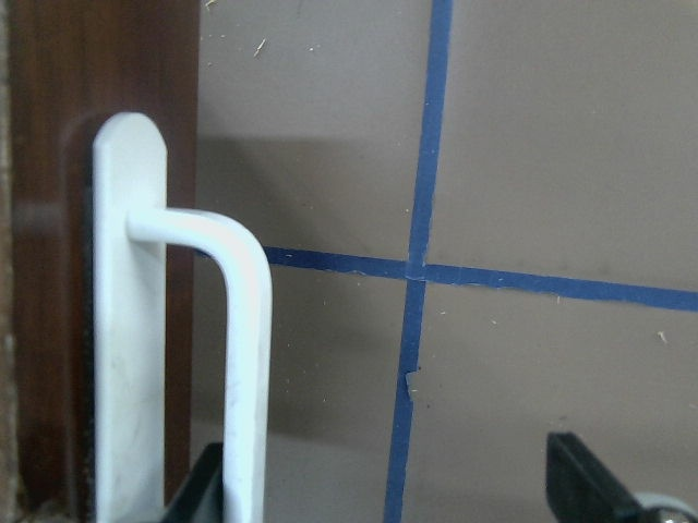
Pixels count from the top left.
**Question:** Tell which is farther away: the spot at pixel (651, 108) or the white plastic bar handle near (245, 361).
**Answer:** The spot at pixel (651, 108)

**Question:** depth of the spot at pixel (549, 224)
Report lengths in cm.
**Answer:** 25.1 centimetres

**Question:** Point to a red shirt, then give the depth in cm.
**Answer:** There isn't a red shirt in this view.

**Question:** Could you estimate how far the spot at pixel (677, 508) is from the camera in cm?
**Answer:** 25.6 centimetres

